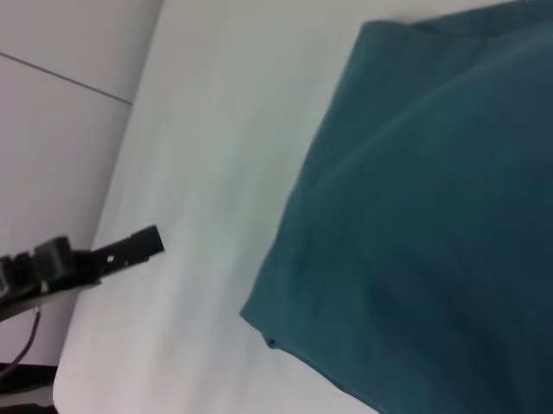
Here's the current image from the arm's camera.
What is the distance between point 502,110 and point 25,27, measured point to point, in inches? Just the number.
24.2

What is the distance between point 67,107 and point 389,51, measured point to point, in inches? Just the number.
20.1

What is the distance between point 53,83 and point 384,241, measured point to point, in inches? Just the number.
22.0

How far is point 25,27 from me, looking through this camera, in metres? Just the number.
0.669

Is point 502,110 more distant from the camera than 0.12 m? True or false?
True.

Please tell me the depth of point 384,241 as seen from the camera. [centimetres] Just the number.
32.1

